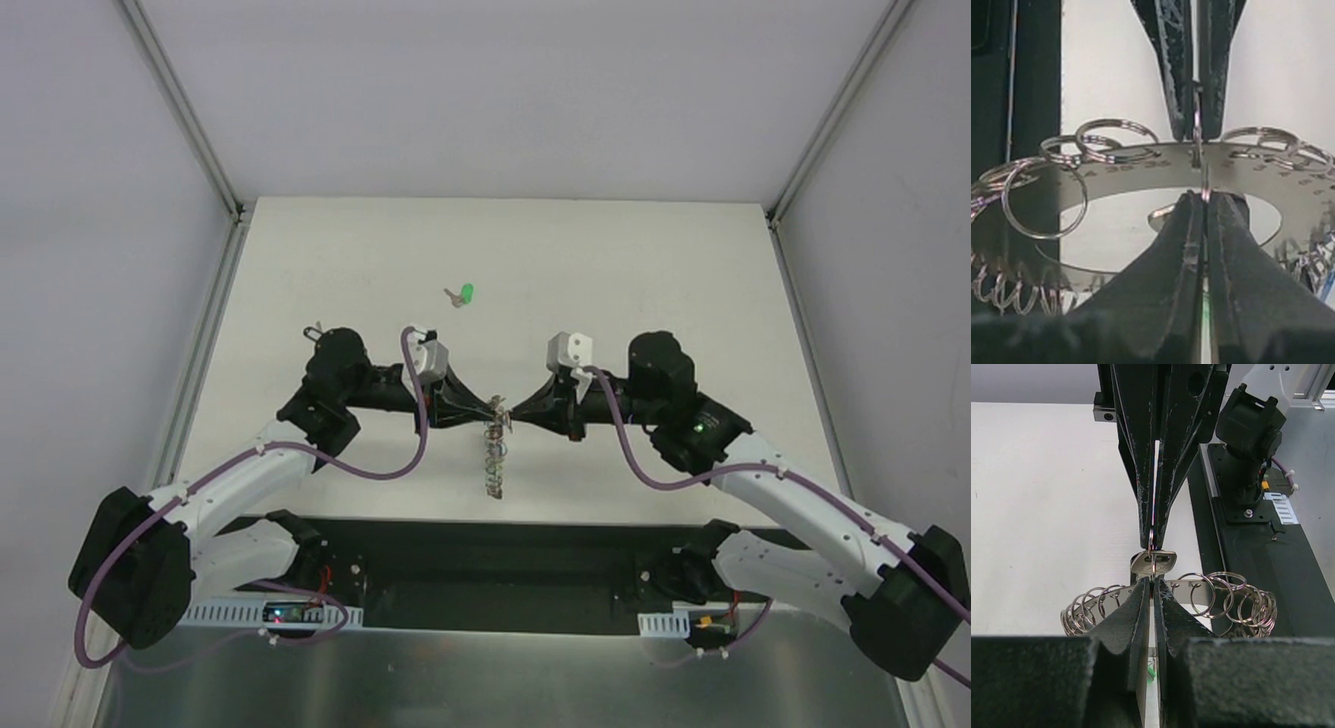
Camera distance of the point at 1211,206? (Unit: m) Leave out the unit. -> 0.136
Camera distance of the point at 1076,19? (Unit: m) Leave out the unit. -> 0.449
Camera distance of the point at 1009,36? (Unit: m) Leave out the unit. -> 0.445
